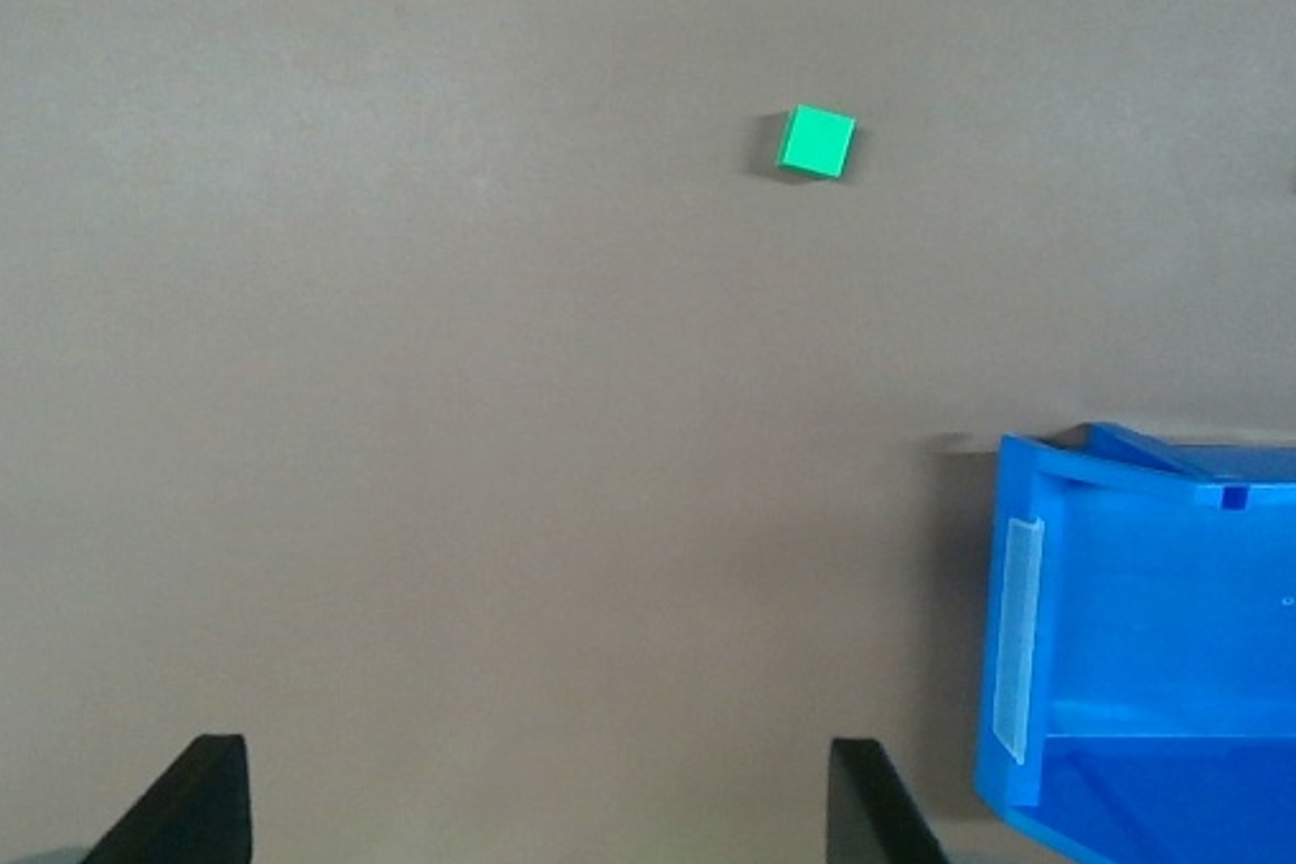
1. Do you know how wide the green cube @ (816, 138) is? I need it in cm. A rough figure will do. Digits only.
4
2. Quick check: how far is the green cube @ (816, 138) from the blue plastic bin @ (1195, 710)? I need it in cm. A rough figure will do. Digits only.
47
